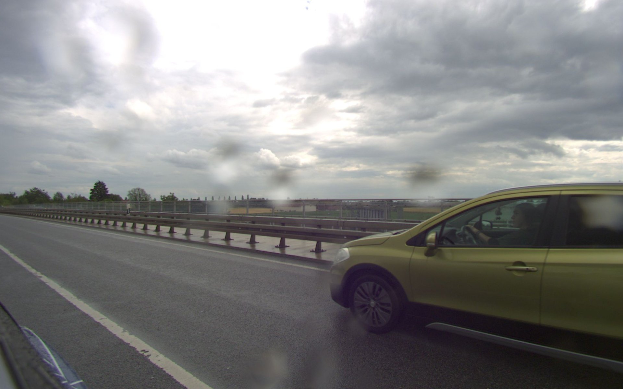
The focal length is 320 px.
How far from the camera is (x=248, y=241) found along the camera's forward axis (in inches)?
412

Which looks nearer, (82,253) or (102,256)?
(102,256)

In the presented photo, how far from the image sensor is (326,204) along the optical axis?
1216 cm

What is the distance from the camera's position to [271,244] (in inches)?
379

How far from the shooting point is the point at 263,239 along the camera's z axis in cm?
1090

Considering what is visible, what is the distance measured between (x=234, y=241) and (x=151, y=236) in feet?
14.7

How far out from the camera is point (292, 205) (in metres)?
13.2

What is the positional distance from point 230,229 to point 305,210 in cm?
375

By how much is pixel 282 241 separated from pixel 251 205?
17.2 ft

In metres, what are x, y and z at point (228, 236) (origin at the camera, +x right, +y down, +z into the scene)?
(-2.63, 1.41, 10.84)

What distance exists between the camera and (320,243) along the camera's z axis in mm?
8186

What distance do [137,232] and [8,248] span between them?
4.28 metres

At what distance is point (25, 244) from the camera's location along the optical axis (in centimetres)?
1127

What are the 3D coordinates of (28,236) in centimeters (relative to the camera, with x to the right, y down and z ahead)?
(-1252, 187, 1454)

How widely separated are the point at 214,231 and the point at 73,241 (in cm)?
597

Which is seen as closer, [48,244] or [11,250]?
[11,250]

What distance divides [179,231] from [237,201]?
2.96m

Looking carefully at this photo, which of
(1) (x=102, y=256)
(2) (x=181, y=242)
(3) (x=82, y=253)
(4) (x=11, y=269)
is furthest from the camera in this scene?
(2) (x=181, y=242)

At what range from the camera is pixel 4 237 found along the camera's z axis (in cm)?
1406

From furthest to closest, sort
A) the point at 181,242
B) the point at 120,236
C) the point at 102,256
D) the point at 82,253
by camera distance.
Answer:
the point at 120,236 > the point at 181,242 > the point at 82,253 > the point at 102,256

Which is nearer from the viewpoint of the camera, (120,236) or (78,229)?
(120,236)

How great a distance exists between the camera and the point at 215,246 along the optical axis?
32.3ft

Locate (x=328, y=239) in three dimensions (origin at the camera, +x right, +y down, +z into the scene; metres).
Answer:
(0.51, 1.06, 7.66)
